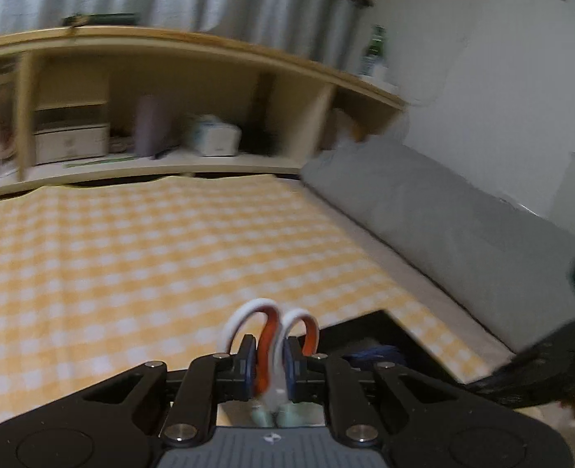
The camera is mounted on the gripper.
pixel 16,289 observed depth: 25.5 cm
range delta pixel 438,356 minus pixel 322,346: 7.9 cm
proximity winner pixel 61,423 vs pixel 322,148: pixel 61,423
camera range to pixel 224,161: 70.6 cm
range to pixel 162,333: 29.5 cm
